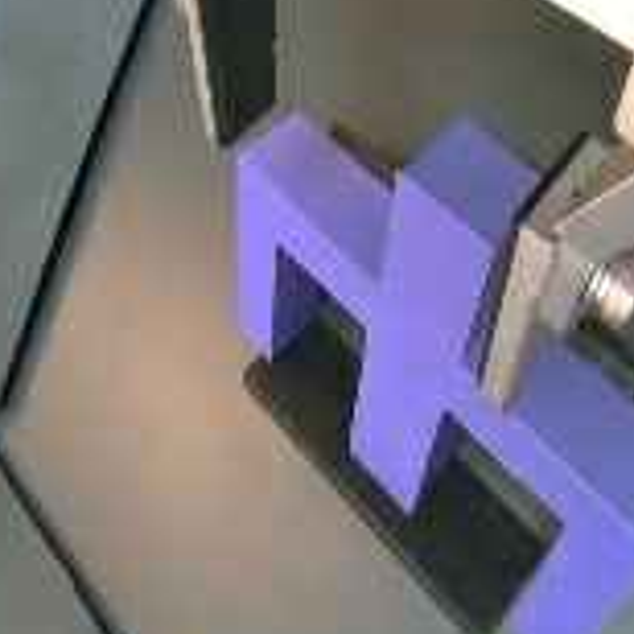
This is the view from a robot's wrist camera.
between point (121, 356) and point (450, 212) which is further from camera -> Point (121, 356)
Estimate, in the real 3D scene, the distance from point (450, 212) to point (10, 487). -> Approx. 30.9 centimeters
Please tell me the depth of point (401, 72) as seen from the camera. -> Approx. 27.2 centimeters
